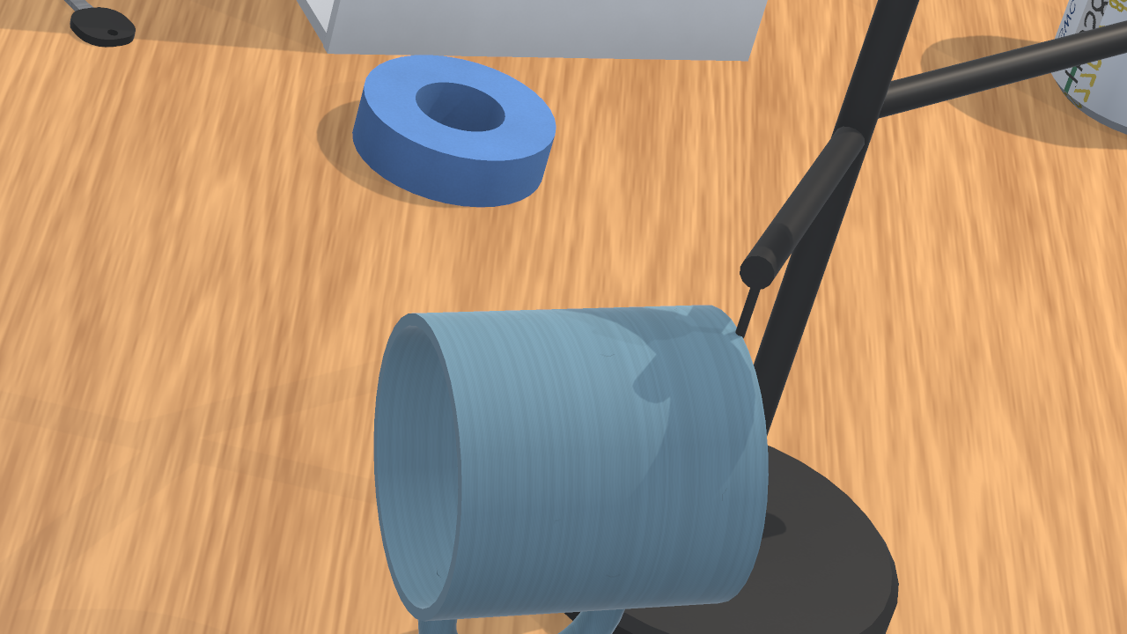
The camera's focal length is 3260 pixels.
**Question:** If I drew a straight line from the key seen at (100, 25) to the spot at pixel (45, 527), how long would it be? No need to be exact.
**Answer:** about 29 centimeters

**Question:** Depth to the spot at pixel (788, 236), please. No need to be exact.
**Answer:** about 80 centimeters

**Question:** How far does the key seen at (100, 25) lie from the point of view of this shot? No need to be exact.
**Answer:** about 115 centimeters

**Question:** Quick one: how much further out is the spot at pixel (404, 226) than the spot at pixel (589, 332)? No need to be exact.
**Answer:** about 30 centimeters

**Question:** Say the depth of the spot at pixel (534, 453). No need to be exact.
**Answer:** about 77 centimeters

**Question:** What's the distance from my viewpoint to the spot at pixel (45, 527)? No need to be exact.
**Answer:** about 91 centimeters

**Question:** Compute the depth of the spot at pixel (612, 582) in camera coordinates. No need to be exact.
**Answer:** about 79 centimeters

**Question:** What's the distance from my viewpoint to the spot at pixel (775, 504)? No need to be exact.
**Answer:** about 99 centimeters

